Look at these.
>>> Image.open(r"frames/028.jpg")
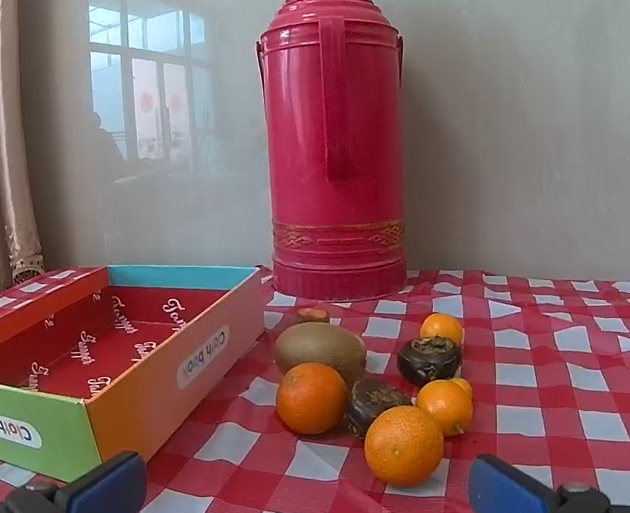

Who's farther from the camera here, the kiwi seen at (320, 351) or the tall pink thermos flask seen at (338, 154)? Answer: The tall pink thermos flask
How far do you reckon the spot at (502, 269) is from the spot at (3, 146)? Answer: 78.1 centimeters
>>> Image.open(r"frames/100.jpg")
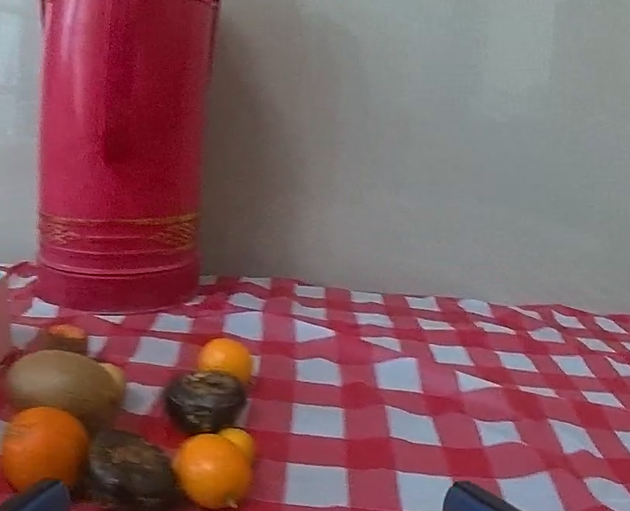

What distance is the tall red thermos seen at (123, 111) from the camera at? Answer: 39.3 centimeters
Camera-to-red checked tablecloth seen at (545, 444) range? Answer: 31.6 centimeters
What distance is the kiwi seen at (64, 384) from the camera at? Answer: 24.8 centimeters
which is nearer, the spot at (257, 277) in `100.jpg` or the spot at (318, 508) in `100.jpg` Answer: The spot at (318, 508) in `100.jpg`
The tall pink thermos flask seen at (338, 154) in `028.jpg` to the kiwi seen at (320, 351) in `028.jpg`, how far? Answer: 22.0 centimeters
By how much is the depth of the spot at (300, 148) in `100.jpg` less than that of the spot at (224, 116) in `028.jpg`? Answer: 8.9 centimeters
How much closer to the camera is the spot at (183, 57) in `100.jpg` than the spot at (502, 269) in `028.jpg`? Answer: 16.6 centimeters
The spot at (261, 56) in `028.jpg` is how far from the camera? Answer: 51.8 centimeters
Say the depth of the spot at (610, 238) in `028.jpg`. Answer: 55.2 centimeters
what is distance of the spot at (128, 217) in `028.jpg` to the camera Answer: 74.6 centimeters
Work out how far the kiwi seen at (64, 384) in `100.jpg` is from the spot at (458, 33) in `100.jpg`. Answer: 50.2 centimeters
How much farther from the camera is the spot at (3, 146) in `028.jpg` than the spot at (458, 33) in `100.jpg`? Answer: 13.6 centimeters
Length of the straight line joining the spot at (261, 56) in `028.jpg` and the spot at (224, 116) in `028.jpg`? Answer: 16.7 centimeters
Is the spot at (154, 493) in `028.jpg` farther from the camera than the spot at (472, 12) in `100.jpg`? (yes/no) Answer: No
